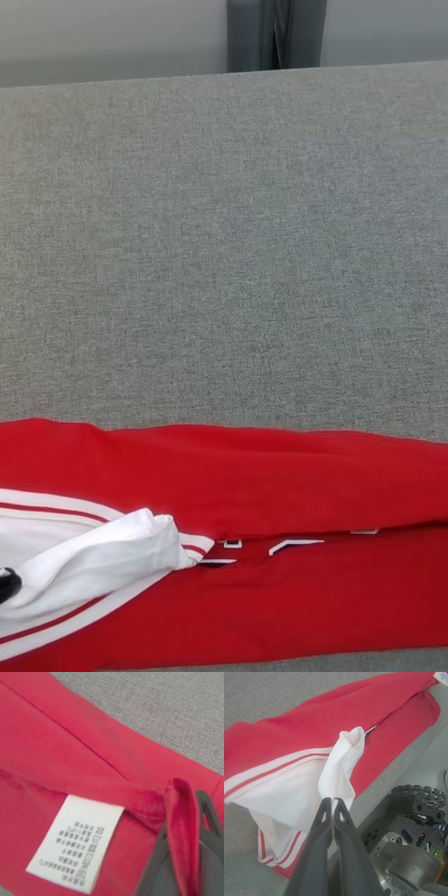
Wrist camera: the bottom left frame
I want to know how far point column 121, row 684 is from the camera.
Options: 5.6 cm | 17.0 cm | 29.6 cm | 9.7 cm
17.0 cm
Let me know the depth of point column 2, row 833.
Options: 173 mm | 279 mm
173 mm
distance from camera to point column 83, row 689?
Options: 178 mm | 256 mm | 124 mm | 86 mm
178 mm
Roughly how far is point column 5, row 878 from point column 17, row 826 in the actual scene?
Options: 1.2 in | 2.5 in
1.2 in
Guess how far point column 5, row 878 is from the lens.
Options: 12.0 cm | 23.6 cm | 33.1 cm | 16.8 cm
16.8 cm
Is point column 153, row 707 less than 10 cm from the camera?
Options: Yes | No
No
